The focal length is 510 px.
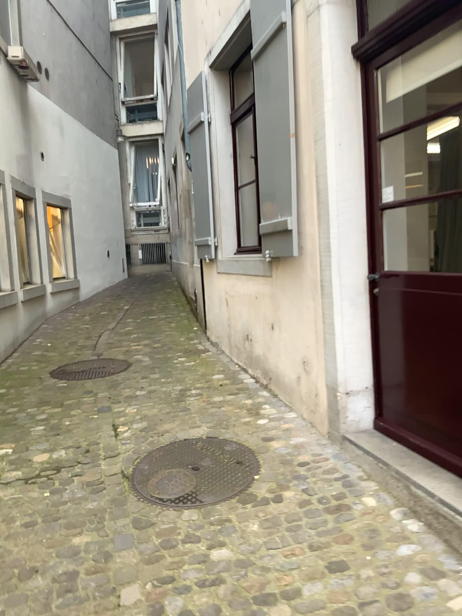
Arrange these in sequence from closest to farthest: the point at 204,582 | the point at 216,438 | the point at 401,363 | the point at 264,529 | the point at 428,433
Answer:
the point at 204,582 → the point at 264,529 → the point at 428,433 → the point at 401,363 → the point at 216,438

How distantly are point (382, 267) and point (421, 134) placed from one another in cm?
90

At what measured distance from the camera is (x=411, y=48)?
252 cm

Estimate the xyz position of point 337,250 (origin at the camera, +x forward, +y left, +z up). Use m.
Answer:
(2.83, -0.59, 0.28)

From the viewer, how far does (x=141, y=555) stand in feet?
7.07

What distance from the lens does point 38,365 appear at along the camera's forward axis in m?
4.86

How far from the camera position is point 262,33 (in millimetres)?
3324

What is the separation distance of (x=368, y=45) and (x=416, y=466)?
2.10 m

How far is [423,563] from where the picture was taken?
79.5 inches

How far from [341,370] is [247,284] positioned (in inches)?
59.6

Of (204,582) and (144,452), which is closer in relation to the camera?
(204,582)

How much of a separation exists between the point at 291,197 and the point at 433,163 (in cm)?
91

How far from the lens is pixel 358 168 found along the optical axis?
2.78 metres

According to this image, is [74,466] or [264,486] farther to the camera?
[74,466]

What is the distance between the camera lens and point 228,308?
4.86m

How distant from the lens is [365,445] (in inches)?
107

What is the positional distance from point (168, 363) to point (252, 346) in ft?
3.05

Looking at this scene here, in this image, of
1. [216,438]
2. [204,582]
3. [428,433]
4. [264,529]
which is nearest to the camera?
[204,582]

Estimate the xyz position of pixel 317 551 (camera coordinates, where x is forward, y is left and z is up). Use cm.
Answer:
(212, -36, -103)

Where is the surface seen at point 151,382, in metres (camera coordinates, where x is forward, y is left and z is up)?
(4.25, 0.65, -0.67)

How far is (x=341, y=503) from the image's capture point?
2418 mm

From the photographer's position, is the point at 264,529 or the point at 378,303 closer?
the point at 264,529

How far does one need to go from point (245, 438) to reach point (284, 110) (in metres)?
2.01
